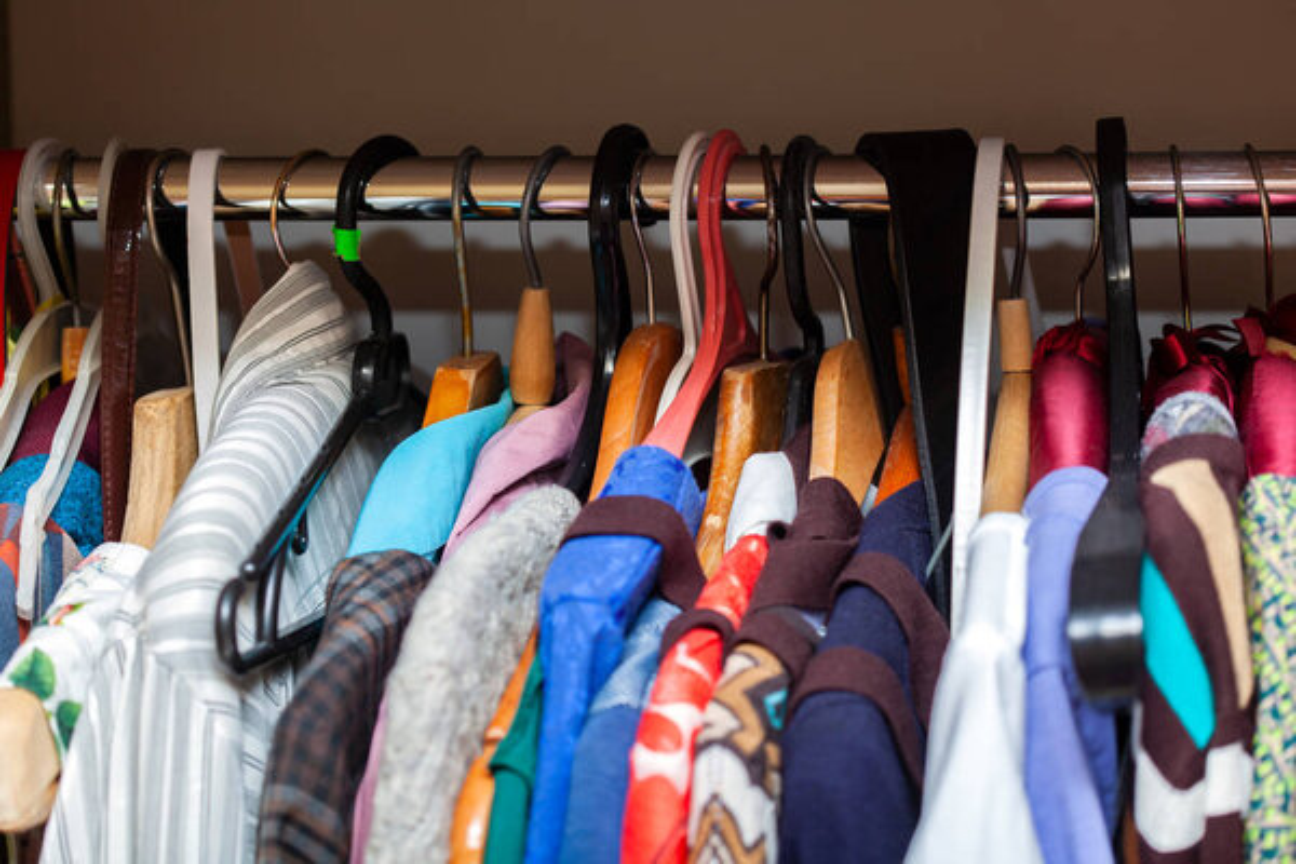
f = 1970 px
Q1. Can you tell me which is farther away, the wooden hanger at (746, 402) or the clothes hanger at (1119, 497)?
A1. The wooden hanger

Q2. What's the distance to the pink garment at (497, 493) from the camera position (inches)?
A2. Approx. 30.5 inches

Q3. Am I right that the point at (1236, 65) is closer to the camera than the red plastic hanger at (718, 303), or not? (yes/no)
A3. No

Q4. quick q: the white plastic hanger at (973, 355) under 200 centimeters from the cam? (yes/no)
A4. Yes

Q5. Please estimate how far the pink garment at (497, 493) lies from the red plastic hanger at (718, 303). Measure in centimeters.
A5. Approx. 12.1 centimeters

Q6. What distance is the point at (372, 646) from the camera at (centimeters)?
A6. Approx. 68.6 centimeters

